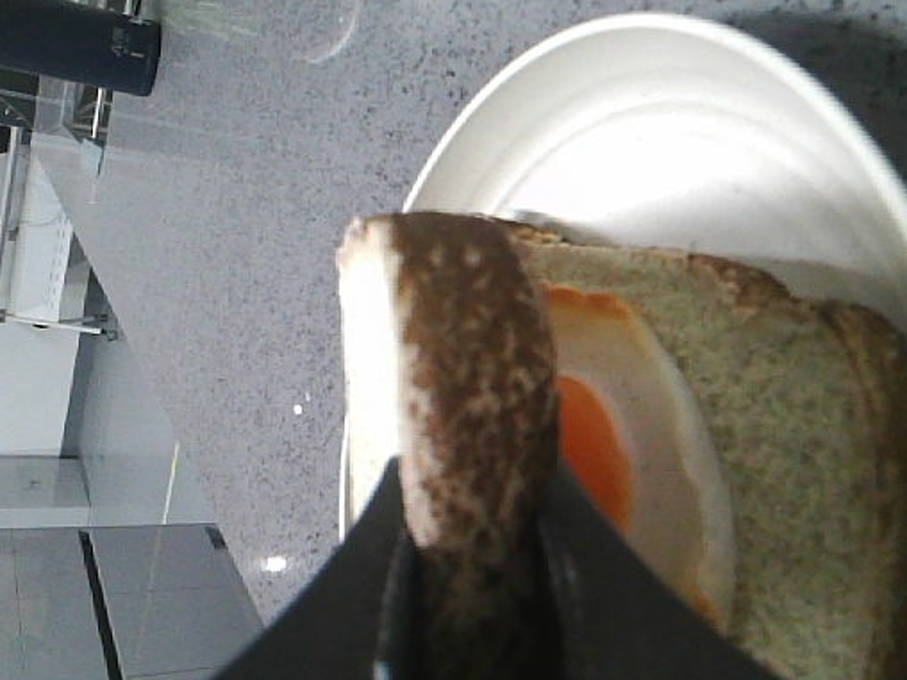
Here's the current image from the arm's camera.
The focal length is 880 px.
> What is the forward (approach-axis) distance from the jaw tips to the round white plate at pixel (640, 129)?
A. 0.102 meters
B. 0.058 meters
A
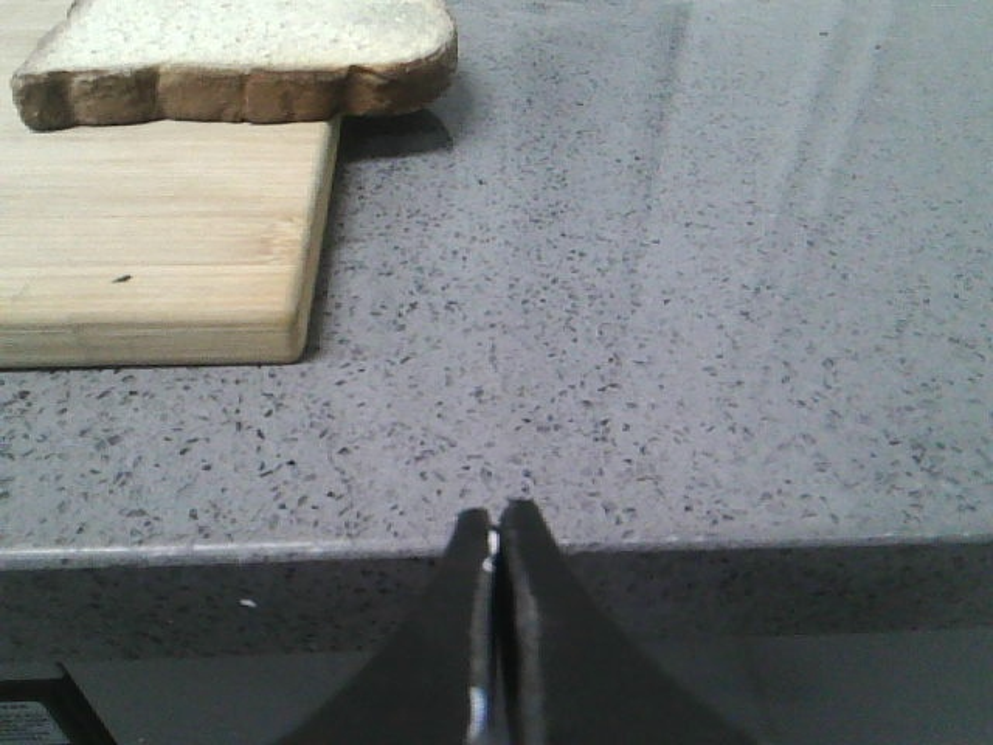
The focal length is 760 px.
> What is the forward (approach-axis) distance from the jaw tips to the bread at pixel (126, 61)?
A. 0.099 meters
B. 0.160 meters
B
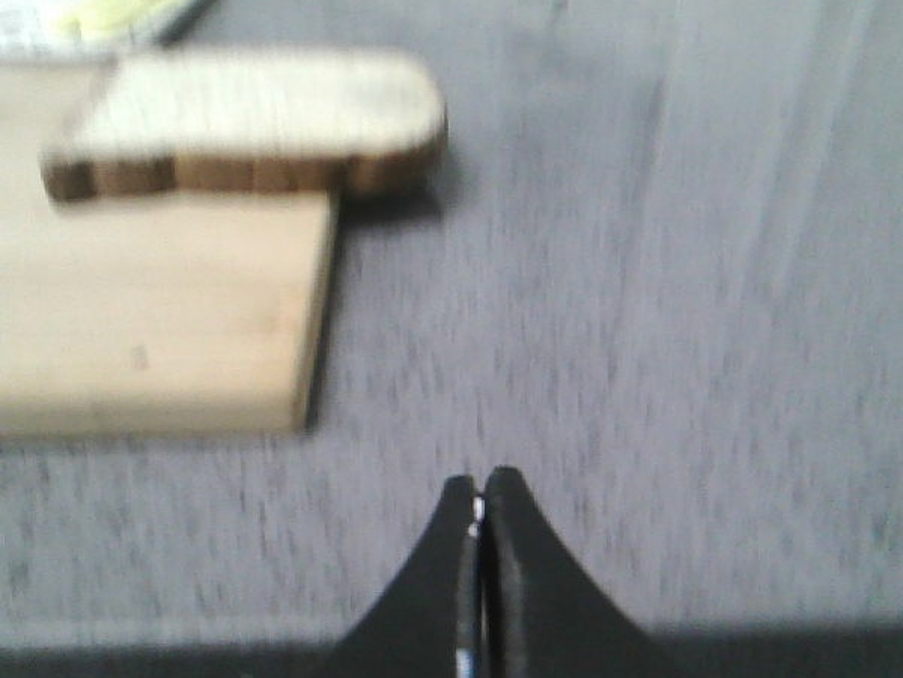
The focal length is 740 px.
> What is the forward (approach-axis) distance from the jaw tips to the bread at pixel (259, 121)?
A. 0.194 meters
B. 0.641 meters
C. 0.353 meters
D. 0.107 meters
A
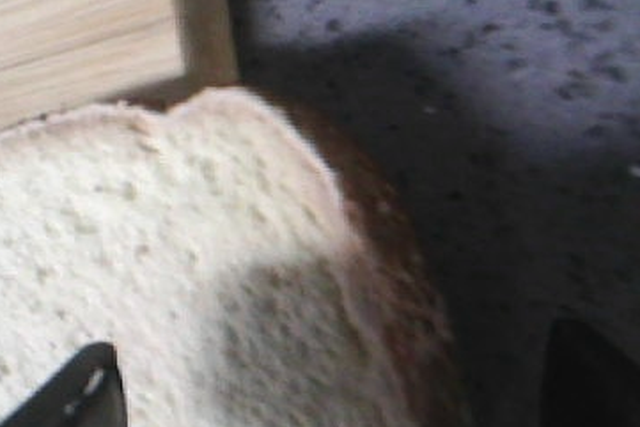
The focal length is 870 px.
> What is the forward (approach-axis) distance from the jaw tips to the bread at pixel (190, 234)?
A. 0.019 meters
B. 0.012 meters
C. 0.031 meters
C
